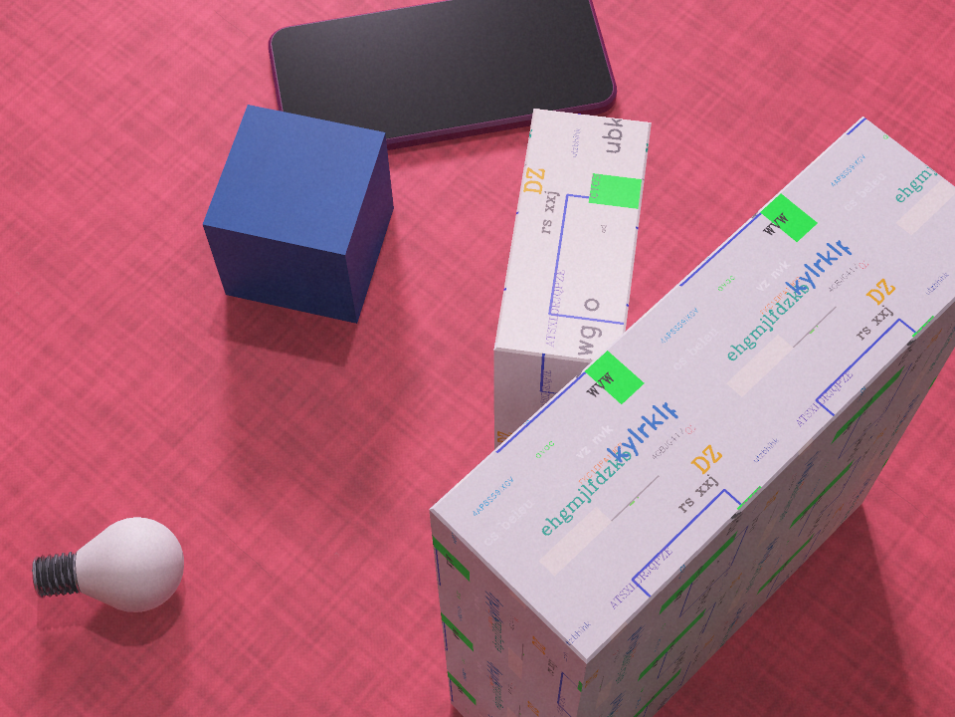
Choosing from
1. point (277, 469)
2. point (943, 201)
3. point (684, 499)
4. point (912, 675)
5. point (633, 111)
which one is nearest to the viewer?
point (684, 499)

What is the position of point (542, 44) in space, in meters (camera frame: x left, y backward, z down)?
(-0.030, -0.733, -0.147)

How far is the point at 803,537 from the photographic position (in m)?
0.564

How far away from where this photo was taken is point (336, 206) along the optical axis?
0.636 m

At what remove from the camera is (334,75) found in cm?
72.7

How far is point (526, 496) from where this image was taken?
16.30 inches

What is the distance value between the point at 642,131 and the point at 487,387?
0.182m

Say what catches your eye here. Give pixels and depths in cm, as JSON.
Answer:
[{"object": "phone", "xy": [445, 68], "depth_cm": 72.8}, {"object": "block", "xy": [300, 213], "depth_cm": 63.4}]

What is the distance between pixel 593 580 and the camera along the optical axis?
404 mm

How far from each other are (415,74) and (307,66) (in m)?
0.050

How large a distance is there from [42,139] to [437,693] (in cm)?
31.7

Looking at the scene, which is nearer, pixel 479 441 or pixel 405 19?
pixel 479 441

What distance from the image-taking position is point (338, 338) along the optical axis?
0.677m

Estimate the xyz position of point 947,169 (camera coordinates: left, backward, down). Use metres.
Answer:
(-0.213, -0.710, -0.085)

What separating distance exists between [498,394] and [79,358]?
24.3 cm

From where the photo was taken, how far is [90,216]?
0.705m

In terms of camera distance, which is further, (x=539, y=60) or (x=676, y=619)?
(x=539, y=60)

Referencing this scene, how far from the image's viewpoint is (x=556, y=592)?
1.321ft
